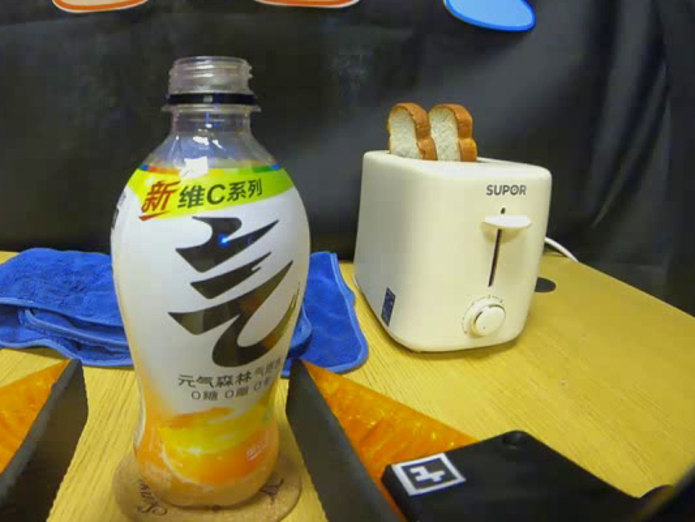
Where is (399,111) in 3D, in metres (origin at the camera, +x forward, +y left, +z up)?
(0.372, -0.057, 0.154)

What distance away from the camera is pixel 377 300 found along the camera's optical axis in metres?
0.389

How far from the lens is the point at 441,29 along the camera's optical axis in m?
0.454

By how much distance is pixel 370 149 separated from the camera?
19.53 inches

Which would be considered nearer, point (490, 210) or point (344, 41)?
point (490, 210)

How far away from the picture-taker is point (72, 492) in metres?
0.146

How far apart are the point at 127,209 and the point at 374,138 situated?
17.12 inches

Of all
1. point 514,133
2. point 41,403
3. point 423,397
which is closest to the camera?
point 41,403

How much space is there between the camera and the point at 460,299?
0.307 metres

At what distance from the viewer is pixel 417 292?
0.313 m

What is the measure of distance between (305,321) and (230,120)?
261mm

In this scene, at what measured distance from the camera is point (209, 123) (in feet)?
0.333

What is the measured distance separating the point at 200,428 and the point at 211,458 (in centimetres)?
2.0

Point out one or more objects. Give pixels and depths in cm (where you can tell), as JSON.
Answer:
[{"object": "round cork coaster", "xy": [207, 521]}, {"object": "blue towel", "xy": [50, 304], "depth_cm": 25.4}, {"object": "water bottle", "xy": [211, 304]}, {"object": "cream toaster", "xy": [453, 248], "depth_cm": 29.3}]

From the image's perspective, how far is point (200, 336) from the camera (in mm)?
102

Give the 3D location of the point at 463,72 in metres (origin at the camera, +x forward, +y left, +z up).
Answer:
(0.485, -0.173, 0.260)

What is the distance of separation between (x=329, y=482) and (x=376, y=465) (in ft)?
0.059
